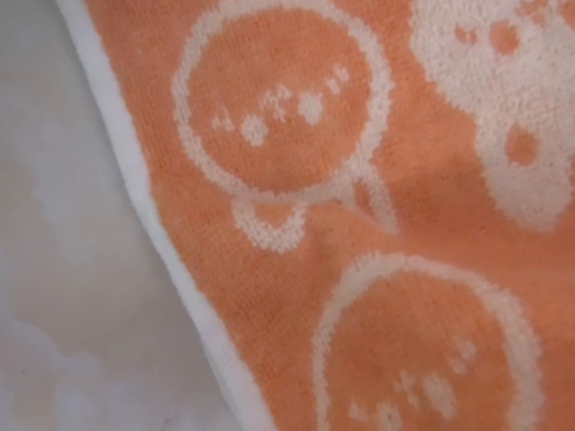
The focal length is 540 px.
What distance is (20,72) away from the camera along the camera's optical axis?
0.143m

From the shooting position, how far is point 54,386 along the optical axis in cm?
14.4

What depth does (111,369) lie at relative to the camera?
0.142 meters

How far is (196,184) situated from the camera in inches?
5.12

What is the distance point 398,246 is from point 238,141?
0.145 ft

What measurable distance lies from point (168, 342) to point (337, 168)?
0.061 meters

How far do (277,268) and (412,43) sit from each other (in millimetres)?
54

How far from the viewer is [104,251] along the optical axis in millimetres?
142

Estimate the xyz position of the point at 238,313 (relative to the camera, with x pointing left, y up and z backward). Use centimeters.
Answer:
(1.1, -2.1, -12.1)

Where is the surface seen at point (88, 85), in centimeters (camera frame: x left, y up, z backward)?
(4.8, 2.8, -14.1)

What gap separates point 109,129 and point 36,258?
1.51 inches

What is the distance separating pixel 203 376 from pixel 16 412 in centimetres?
5.4

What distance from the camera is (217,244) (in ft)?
0.411

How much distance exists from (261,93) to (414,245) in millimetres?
48

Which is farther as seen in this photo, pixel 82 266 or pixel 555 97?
pixel 82 266

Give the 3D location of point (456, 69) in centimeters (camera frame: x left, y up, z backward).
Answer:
(-3.7, 2.9, -12.1)

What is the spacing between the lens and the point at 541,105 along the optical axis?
11.7 centimetres

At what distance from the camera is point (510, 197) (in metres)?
0.116

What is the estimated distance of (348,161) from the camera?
12.4cm
